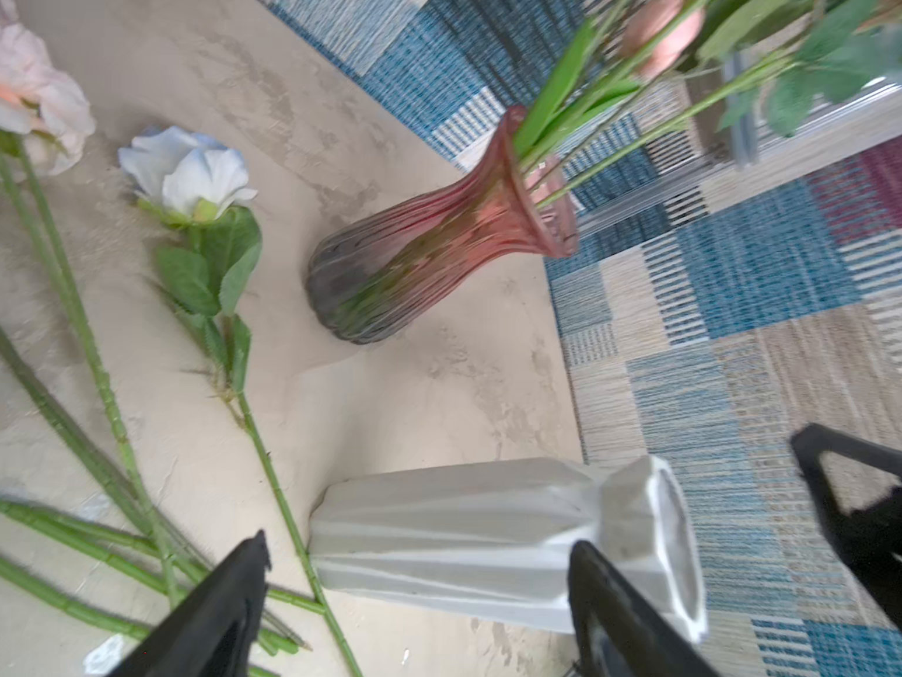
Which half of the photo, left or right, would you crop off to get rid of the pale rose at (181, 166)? left
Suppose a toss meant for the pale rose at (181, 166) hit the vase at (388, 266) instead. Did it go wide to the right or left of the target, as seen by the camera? right
